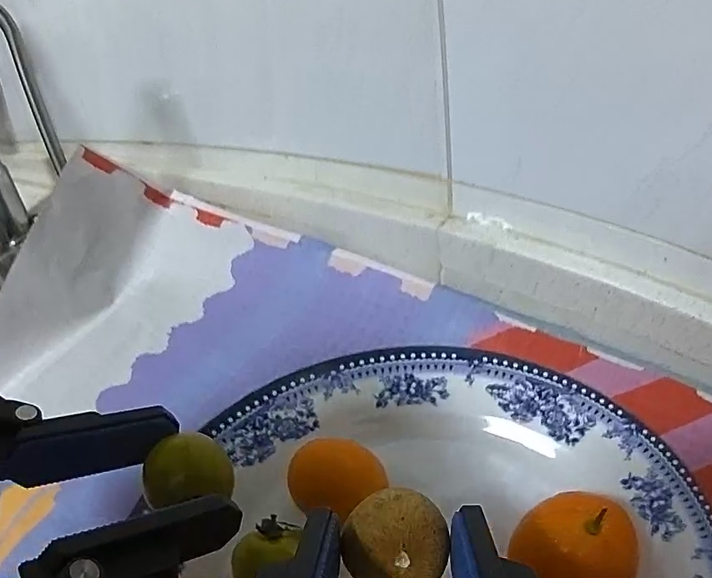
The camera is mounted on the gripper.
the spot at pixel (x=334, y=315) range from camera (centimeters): 25.2
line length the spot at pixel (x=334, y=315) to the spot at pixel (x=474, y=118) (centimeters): 11.4
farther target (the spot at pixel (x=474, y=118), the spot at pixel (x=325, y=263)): spot at pixel (x=325, y=263)
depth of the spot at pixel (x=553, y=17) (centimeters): 16.4
